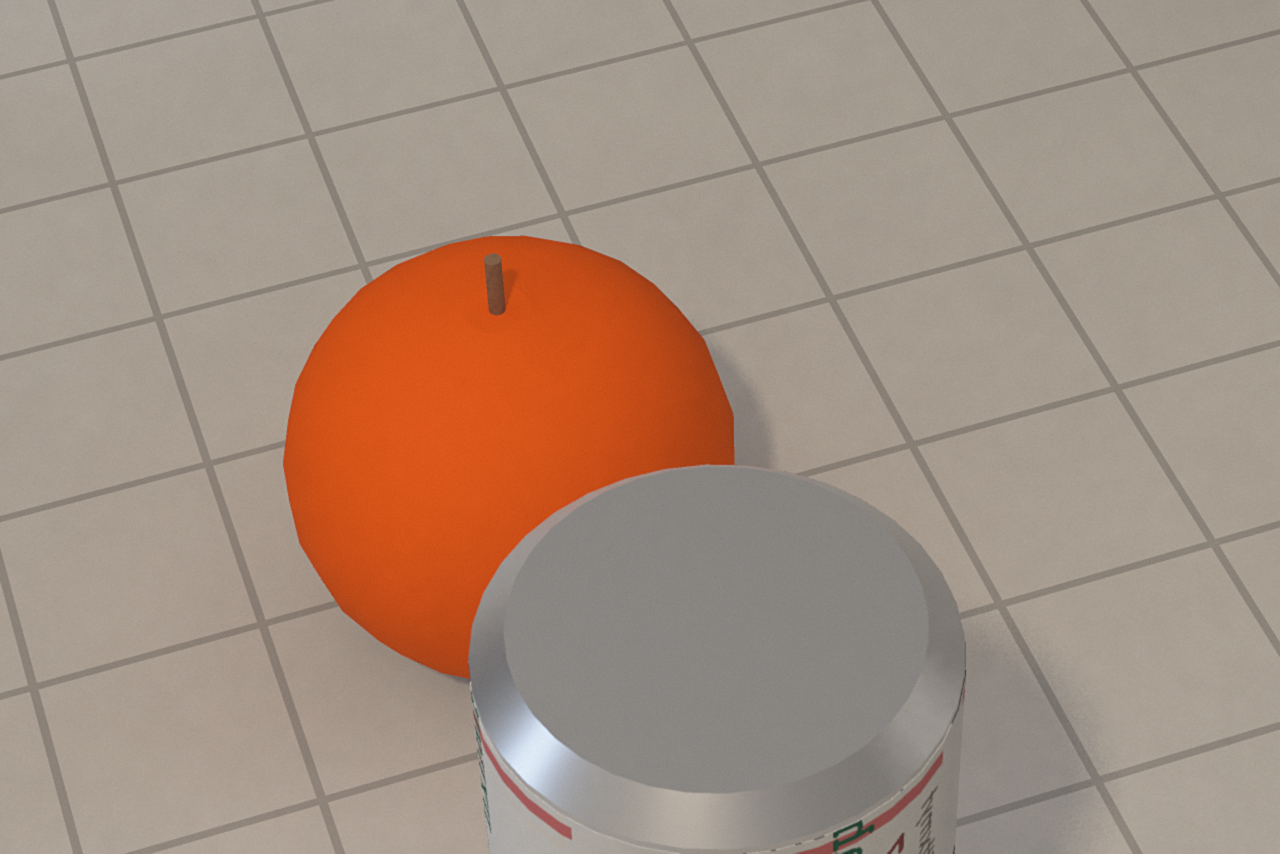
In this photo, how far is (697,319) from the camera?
562mm

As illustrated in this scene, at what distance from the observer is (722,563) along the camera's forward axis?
1.133 feet

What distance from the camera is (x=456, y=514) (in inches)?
18.24

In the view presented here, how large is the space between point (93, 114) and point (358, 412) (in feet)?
0.519

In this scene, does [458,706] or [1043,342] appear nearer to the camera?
[458,706]

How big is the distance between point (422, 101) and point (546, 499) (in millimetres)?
161

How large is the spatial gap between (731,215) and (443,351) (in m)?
0.122

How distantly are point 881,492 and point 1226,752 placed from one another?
0.075m

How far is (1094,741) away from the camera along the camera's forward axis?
1.624 ft

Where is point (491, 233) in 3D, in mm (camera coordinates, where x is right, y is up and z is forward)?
(-27, 35, 578)

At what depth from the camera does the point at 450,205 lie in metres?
0.584

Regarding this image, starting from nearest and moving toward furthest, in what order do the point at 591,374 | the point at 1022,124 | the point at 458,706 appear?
the point at 591,374 < the point at 458,706 < the point at 1022,124

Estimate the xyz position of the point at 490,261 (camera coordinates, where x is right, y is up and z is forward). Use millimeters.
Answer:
(-22, 24, 465)

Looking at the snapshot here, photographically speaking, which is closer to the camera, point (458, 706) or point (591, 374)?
point (591, 374)

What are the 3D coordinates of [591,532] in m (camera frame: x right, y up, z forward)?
(-0.005, -0.011, 0.349)

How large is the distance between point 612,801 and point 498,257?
0.505 ft

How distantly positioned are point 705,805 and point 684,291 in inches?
9.84

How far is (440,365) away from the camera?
468mm

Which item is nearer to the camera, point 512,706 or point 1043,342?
point 512,706

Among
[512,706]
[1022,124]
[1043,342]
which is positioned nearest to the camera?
[512,706]

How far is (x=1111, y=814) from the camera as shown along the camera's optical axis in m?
0.485

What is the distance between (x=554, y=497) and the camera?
0.463 m

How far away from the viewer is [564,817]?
32.9 centimetres
